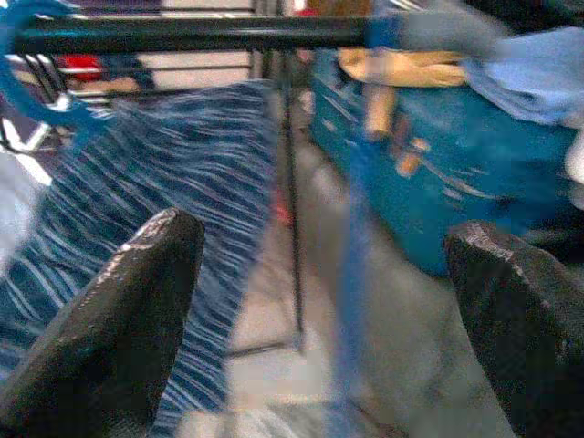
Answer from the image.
**the depth at the spot at pixel <224, 174>? Measure in mm.**
about 286 mm

**How much distance separates the camera from the spot at pixel <376, 419>? Measure in mm.**
about 815 mm

**how far away is the spot at pixel <354, 69> from the spot at pixel <308, 41>
Measure in mm.**
about 398 mm

**In terms of distance to the camera, which is greater: the spot at pixel <352, 69> or the spot at pixel <308, 41>?**
the spot at pixel <352, 69>

**How far back from the lens is the spot at pixel <239, 126>? Measure in mm.**
about 286 mm

**the spot at pixel <493, 247> further than 34 mm from cam
True or false?**
true

**Please verify whether the lens is less than 300 mm from the spot at pixel <354, 69>. True or false?**
false

